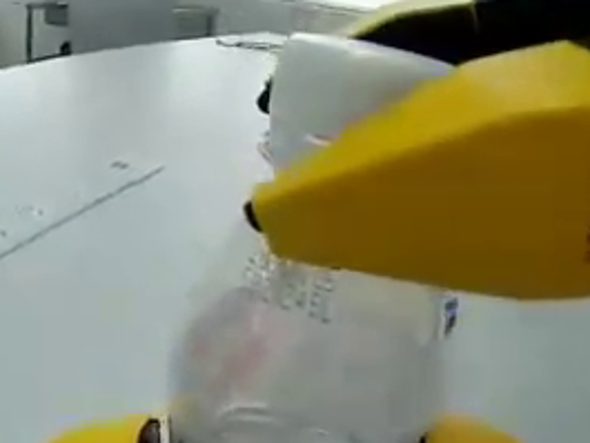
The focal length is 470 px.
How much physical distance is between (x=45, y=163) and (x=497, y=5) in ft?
1.50

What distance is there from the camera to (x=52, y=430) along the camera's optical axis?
179 mm

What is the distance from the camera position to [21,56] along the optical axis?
9.088ft

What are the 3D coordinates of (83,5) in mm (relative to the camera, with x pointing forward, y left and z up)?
(1362, 718, 735)

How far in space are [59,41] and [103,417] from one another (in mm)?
3183

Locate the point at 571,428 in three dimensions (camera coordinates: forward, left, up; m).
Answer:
(0.220, -0.161, -0.121)

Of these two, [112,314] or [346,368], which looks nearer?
[346,368]

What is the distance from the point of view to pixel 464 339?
0.29 meters

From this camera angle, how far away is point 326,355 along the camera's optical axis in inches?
2.92

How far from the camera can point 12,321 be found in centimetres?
23.4

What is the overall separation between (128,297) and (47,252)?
7.9cm

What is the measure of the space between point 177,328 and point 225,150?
30.4 centimetres

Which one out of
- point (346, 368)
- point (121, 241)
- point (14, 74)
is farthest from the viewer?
point (14, 74)

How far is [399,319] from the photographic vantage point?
0.08 metres

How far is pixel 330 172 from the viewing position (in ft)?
0.16

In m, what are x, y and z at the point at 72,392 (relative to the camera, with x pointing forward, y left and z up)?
(0.202, 0.109, -0.085)

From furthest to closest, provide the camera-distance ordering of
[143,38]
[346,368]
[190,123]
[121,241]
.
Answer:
[143,38] → [190,123] → [121,241] → [346,368]

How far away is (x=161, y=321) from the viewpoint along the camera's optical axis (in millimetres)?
262

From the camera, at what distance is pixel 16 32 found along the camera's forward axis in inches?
106.11

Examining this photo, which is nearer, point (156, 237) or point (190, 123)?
point (156, 237)

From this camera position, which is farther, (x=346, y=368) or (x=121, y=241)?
(x=121, y=241)

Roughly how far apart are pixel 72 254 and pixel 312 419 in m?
0.28

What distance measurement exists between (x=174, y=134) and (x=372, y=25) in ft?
1.65
